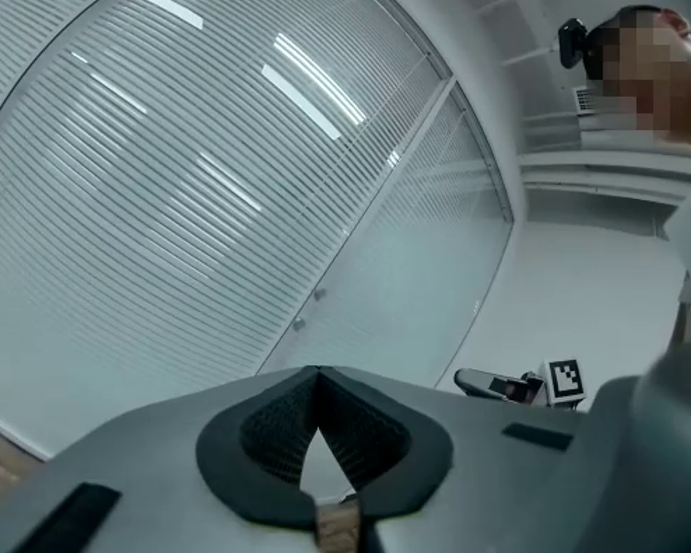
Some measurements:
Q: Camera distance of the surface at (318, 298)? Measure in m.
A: 0.641 m, roughly.
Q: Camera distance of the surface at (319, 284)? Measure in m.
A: 0.632 m, roughly.
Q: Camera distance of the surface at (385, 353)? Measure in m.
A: 0.902 m, roughly.
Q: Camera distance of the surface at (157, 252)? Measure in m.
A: 0.375 m, roughly.
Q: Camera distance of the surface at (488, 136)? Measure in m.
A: 1.062 m, roughly.
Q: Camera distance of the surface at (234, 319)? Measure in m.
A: 0.518 m, roughly.
